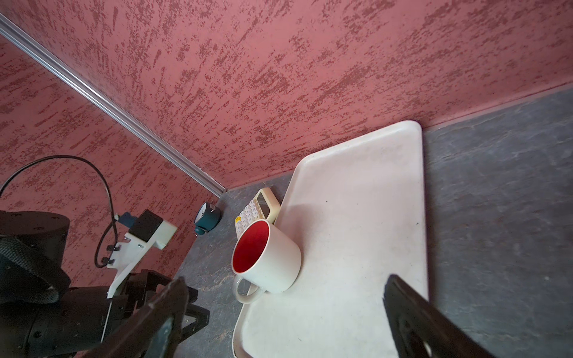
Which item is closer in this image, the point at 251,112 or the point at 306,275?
the point at 306,275

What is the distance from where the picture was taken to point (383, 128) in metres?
0.360

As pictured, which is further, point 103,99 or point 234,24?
point 103,99

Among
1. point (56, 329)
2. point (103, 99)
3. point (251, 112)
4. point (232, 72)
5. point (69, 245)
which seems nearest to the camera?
point (56, 329)

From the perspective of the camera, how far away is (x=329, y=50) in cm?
30.3

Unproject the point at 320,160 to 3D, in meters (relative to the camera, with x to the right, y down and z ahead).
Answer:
(0.085, -0.028, 0.462)

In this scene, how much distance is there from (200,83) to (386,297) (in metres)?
0.488

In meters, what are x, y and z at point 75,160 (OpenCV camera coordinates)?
(-0.614, -0.036, 0.595)

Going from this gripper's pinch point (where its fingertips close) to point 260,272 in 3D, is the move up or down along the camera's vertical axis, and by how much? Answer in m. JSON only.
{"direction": "down", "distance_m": 0.080}

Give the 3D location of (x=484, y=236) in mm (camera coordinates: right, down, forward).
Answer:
(197, 57, 196)

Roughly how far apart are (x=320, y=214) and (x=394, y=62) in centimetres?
24.6

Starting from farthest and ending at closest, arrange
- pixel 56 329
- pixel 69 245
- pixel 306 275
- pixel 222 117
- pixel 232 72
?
pixel 69 245, pixel 222 117, pixel 232 72, pixel 306 275, pixel 56 329

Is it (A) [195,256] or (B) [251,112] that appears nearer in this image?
(B) [251,112]

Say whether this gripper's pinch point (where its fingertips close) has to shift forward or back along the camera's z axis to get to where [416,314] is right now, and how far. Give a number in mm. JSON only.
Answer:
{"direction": "back", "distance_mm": 23}

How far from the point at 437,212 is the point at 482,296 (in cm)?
8.5

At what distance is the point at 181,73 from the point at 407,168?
0.481 metres

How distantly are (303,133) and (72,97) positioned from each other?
2.375 feet

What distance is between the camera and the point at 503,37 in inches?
9.00

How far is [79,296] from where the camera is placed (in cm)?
21.6

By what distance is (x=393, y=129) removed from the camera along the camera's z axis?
35.2 centimetres

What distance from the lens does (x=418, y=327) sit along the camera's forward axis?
71 mm

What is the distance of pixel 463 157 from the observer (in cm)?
25.4

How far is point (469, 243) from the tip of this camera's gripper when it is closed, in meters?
0.216

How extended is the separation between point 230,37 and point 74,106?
0.617 metres

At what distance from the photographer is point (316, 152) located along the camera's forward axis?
1.543ft

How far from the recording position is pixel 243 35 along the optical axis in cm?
33.2

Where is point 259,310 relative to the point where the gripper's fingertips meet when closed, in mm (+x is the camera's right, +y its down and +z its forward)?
(-37, 159, 235)
